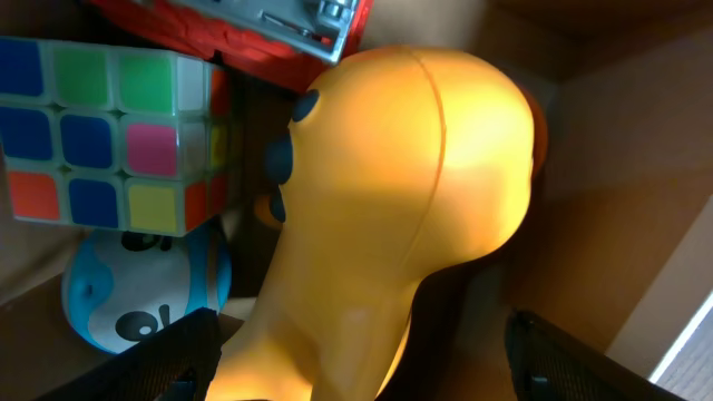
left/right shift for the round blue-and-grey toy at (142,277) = left by 72 millimetres
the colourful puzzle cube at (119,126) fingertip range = 87 millimetres
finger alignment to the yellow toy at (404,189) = right by 11 millimetres, then up by 38 millimetres
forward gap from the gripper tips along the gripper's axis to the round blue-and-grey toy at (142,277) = 27 millimetres
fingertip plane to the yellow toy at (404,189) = 5 millimetres
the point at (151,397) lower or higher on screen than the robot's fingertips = lower
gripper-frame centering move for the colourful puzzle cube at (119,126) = left by 67 millimetres, then up by 47 millimetres
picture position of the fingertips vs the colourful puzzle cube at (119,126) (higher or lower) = lower
